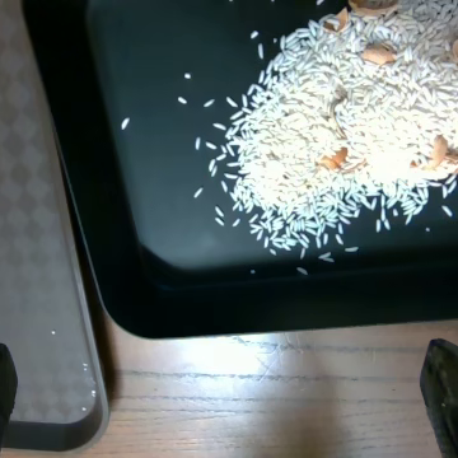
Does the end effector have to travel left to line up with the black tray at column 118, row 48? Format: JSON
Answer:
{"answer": true}
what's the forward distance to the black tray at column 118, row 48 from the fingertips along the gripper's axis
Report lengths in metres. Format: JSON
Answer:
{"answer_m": 0.158}
